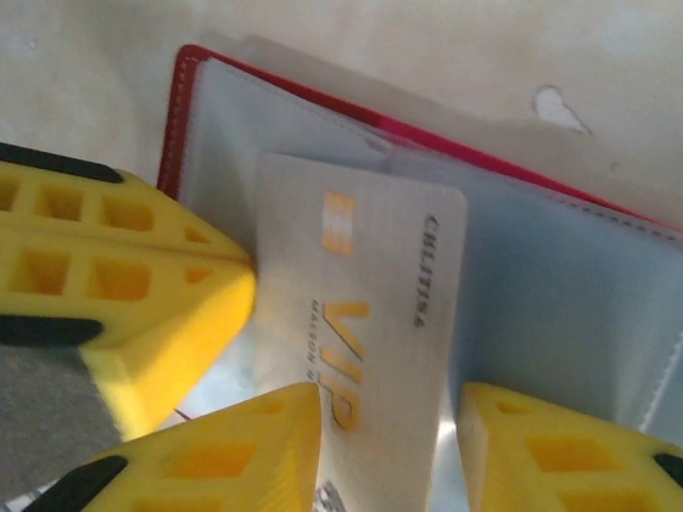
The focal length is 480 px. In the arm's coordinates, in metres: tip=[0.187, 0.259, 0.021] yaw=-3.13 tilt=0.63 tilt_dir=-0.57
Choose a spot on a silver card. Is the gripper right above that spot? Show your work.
Silver card: pixel (378, 281)
Spot straight below the gripper: (393, 406)
Gap right in the picture: about 0.001 m
Gap up in the picture: about 0.026 m
Picture right, in the arm's axes = (cos(yaw), sin(yaw)) = (cos(-3.13), sin(-3.13)) = (-1.000, -0.012)
Picture up, in the arm's axes = (-sin(yaw), cos(yaw)) = (0.012, -1.000)
Move = gap right * picture right + gap up * picture up = 0.001 * (-1.000, -0.012) + 0.026 * (0.012, -1.000) = (-0.001, -0.026) m
Goal = tip + move = (0.187, 0.259) + (-0.001, -0.026) = (0.186, 0.233) m
Length of the move = sqrt((-0.001)^2 + (-0.026)^2) = 0.026 m
Lined up (within 0.02 m)? 0.026 >= 0.02, so no
